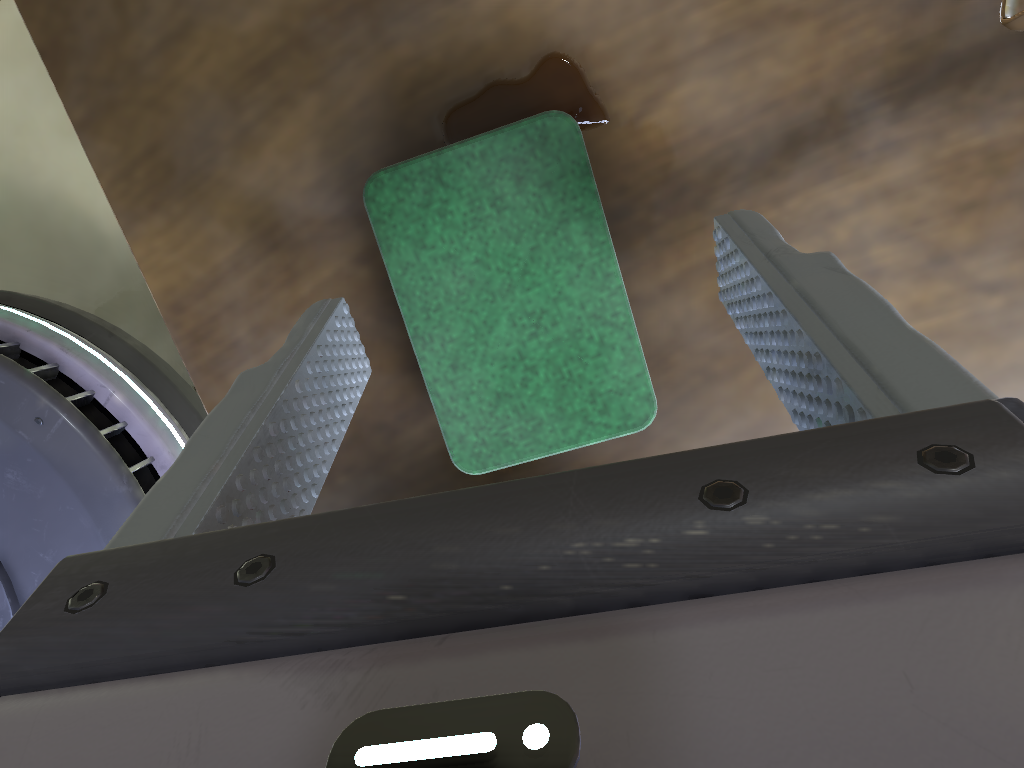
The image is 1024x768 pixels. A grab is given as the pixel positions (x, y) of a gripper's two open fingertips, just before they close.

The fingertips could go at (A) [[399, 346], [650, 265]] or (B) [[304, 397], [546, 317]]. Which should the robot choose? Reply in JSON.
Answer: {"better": "A", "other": "finger_hits_object"}

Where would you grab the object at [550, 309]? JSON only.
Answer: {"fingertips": [[392, 334], [651, 255]]}

